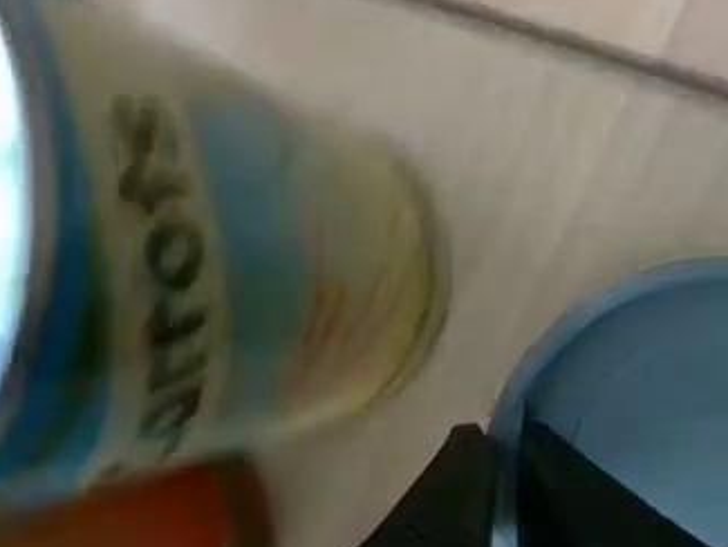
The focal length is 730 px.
Next, the distance between pixel x=173, y=23 and the tall yellow can seen at x=222, y=283. Report lengths in inches.
5.1 inches.

Given the tall yellow can seen at x=222, y=283 and pixel x=509, y=258, return the one farther from the camera.
Pixel x=509, y=258.

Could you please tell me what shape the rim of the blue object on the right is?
The visible part of its rim is curved, like part of a circle.

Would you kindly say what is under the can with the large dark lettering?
A pale, wood-like surface

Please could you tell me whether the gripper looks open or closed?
The gripper looks nearly closed, with only a narrow gap between its dark fingertips.

